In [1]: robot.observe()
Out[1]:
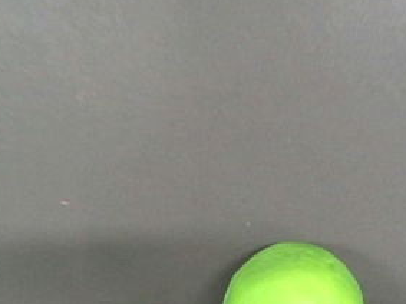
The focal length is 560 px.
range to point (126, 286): 339 mm
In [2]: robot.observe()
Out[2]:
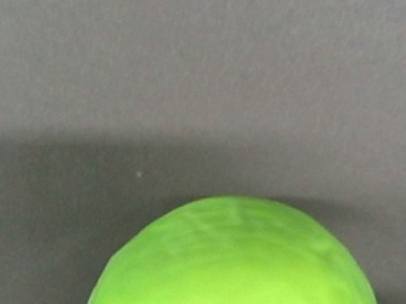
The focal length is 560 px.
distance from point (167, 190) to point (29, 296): 54 mm
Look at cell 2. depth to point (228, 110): 157 mm
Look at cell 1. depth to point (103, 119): 333 mm
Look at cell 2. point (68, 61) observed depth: 157 mm
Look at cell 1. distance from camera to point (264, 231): 323 mm
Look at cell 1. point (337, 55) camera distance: 310 mm
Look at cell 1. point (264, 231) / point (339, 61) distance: 107 mm
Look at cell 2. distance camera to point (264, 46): 153 mm
